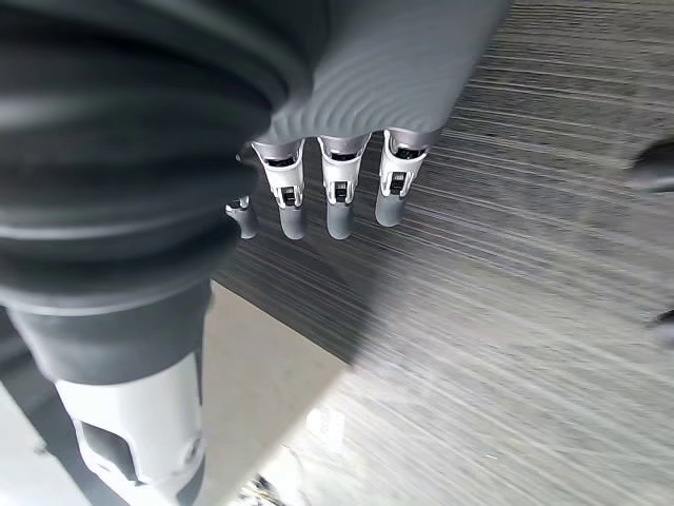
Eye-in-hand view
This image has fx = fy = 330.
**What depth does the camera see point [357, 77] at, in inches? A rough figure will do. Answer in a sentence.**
That's 3 inches.

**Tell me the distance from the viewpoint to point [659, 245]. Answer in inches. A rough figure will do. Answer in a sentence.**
I'd estimate 19 inches.

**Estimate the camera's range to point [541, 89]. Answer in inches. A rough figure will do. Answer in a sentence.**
I'd say 20 inches.

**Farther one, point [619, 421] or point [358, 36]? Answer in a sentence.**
Point [619, 421] is the more distant one.

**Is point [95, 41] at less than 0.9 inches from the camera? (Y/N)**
N

